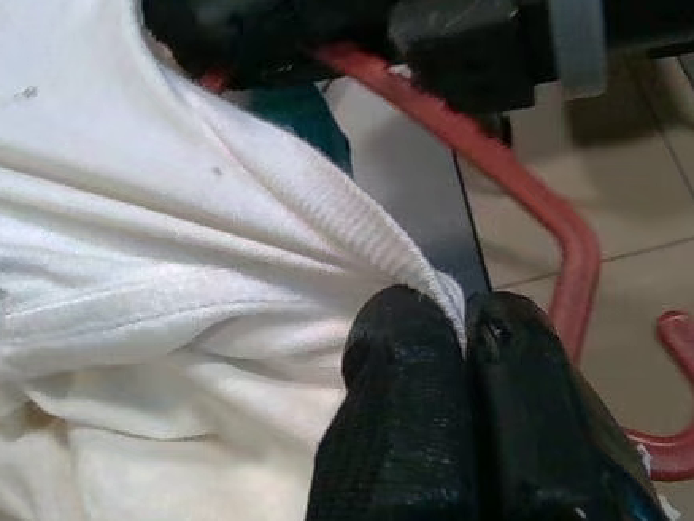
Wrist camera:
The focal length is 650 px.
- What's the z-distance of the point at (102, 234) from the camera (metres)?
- 0.13 m
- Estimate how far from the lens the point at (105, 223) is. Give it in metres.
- 0.13 m
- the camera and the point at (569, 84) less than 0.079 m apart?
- no
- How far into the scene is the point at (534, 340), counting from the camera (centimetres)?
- 7 cm
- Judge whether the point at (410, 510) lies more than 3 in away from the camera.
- no
